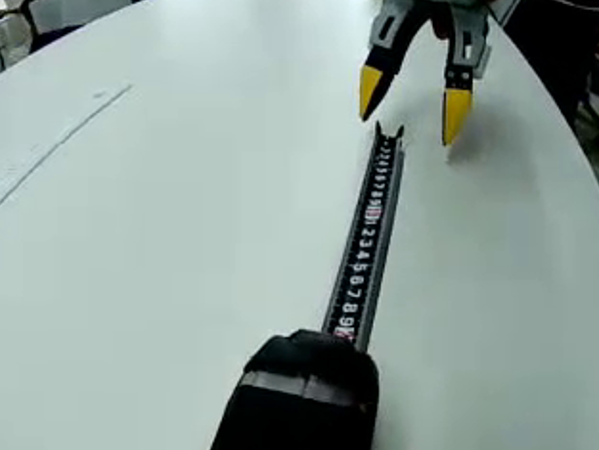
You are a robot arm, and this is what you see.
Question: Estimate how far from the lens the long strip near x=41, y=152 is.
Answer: 15.7in

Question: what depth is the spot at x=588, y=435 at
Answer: 6.1in

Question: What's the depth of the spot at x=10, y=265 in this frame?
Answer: 10.4in

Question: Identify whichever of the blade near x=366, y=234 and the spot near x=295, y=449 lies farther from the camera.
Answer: The blade

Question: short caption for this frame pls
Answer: Open gripper near an extended tape measure

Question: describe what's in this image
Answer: A gripper with yellow-tipped fingers is near the end of a partly extended black tape measure on a white table.

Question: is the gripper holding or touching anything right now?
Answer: No, nothing between the fingers

